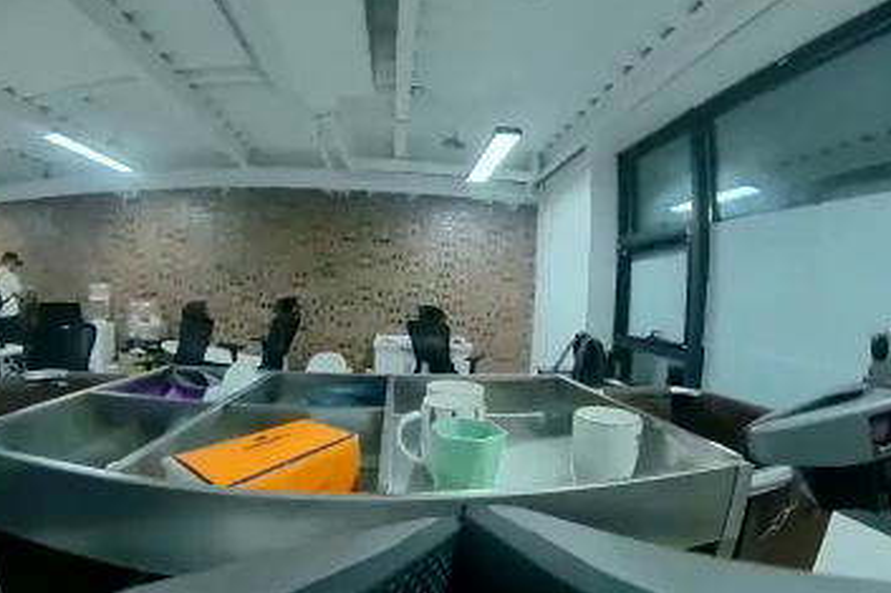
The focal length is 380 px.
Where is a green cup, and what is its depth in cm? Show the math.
Pixel: (465, 455)
Opposite edges: (433, 451), (501, 457)
Apparent size = √((501 - 433)² + (457 - 451)²) = 68 px
Physical size ≈ 6.3 cm
Distance from the camera = focal length · physical size / apparent size = 380 · 6.3 / 68 = 35.2 cm
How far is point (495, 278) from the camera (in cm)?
430.8
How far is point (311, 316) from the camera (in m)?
3.961
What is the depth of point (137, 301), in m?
3.424
